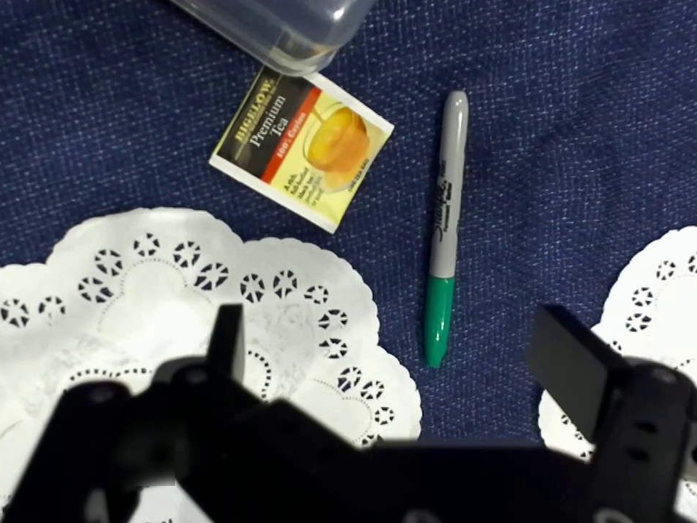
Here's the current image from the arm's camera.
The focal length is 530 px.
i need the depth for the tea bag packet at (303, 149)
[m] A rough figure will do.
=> 0.23 m
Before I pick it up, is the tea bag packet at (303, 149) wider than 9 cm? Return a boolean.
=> false
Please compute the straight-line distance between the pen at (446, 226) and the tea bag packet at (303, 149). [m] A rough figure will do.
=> 0.07 m
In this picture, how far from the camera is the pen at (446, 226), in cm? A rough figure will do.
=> 24 cm
